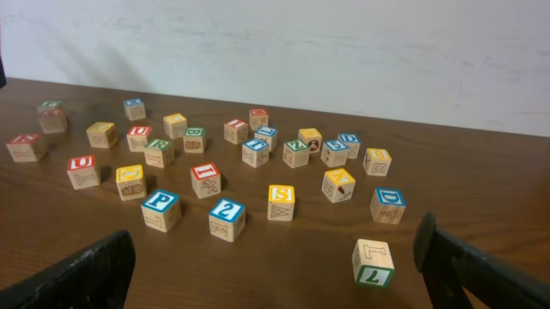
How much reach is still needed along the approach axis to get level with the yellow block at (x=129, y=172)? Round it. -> Around 0.23 metres forward.
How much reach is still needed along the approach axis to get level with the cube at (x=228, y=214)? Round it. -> Around 0.17 metres forward.
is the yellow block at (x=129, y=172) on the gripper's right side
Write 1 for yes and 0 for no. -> 0
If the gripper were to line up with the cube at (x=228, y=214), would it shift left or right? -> I'm going with left.
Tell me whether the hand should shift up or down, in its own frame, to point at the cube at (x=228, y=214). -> You'd move down.
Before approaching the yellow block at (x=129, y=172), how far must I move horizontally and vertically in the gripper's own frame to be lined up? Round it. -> Shift 0.18 metres left and 0.09 metres down.
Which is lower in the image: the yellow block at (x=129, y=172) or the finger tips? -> The finger tips are lower in the image.
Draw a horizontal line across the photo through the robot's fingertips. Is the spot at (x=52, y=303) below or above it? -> In the photo, the spot at (x=52, y=303) is below the robot's fingertips.
